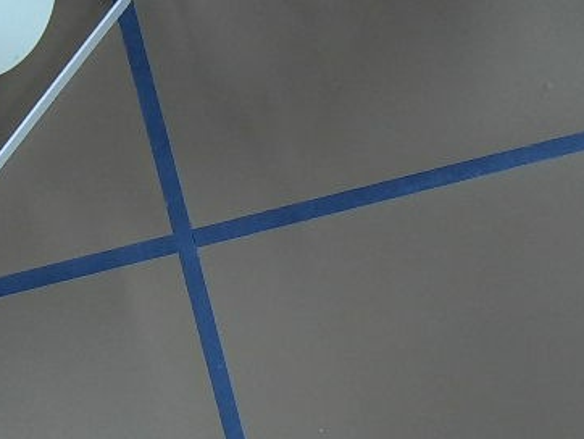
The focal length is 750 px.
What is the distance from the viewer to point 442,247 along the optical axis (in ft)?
1.311

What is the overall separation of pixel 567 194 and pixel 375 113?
11.2 centimetres

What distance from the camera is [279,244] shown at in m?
0.392

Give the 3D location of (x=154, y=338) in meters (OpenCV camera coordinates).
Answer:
(-0.072, 0.062, 0.384)

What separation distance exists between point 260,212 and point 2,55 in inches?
5.91

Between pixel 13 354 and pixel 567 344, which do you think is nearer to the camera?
pixel 13 354

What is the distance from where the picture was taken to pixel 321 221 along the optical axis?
394 mm

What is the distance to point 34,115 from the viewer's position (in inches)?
14.77

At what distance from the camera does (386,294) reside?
396 mm

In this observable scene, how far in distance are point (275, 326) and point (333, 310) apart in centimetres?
3.2

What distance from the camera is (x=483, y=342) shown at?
15.77 inches

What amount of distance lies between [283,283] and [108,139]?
0.381 feet

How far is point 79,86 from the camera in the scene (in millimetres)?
384

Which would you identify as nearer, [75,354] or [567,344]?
[75,354]

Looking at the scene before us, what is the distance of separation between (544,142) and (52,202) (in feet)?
0.850

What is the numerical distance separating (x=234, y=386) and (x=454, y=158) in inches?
6.54

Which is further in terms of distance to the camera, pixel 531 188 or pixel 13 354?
pixel 531 188

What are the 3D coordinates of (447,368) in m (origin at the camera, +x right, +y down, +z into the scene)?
(0.083, 0.080, 0.398)

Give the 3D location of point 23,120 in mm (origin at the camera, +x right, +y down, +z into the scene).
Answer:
(-135, -50, 378)

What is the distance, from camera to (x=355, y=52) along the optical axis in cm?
39.8

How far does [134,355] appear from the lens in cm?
38.3
